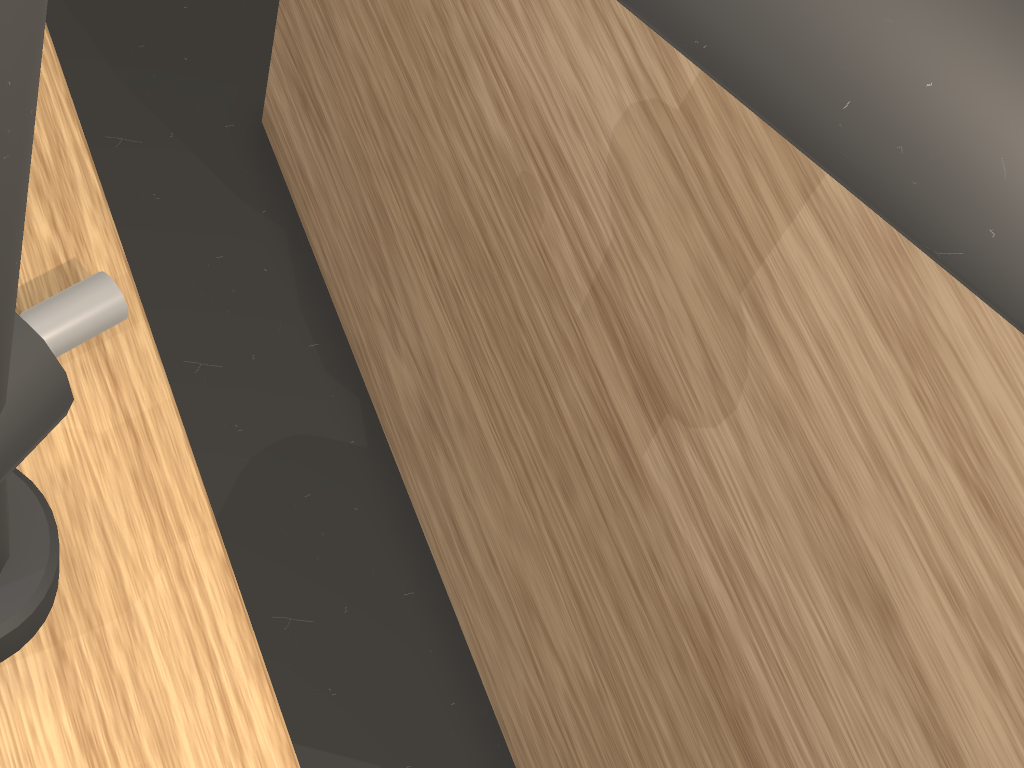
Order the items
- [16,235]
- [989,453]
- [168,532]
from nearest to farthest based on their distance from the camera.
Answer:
1. [16,235]
2. [989,453]
3. [168,532]

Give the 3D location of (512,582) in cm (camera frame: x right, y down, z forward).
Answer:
(0.0, 15.2, 142.2)

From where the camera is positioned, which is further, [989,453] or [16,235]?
[989,453]

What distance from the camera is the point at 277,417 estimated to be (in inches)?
64.31

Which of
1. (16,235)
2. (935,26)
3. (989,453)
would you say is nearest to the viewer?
(935,26)

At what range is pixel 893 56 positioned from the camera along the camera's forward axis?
329 millimetres

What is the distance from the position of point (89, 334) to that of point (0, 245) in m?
0.333

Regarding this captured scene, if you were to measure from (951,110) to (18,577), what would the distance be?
0.578 m

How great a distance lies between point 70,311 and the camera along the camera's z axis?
35.15 inches

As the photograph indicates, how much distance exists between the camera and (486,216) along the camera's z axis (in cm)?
130.1

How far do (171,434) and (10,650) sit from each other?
0.446 ft

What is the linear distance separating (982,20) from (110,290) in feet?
2.098

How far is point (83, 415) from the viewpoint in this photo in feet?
2.937

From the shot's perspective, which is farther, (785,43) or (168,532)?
(168,532)

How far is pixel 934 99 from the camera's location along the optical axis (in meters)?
0.331

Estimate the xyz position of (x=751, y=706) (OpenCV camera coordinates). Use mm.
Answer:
(140, 188, 1084)

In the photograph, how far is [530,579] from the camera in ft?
4.539

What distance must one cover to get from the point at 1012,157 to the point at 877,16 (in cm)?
3.6

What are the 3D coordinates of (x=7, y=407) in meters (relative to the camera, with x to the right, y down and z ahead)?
(-0.190, 0.009, 0.699)

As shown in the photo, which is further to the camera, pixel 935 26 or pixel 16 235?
pixel 16 235

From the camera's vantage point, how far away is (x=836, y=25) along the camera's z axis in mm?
327

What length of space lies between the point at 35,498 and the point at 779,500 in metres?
0.394

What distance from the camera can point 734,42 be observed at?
0.336 m
